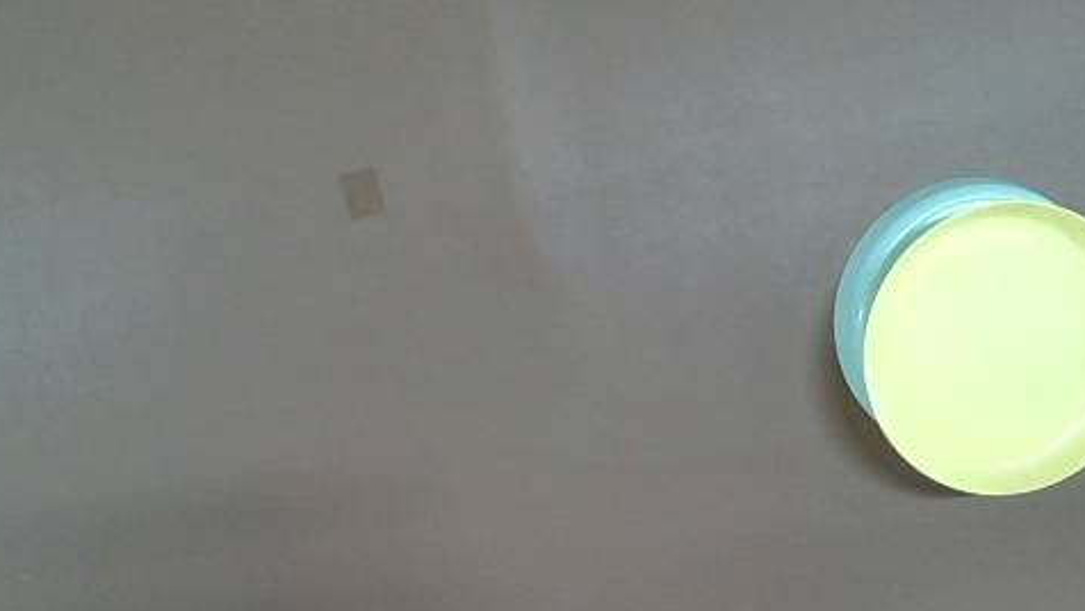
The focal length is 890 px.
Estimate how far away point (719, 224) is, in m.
0.57
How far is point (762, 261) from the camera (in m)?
0.58
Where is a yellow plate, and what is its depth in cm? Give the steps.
Position in the image: (1008, 338)
Opposite edges: (1007, 204), (1007, 493)
Size in pixels = 493 - 204 = 289 px
True size ≈ 18.4 cm
Depth = focal length * true size / size in pixels = 890 * 18.4 / 289 = 56.7 cm
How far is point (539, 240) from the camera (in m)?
0.57
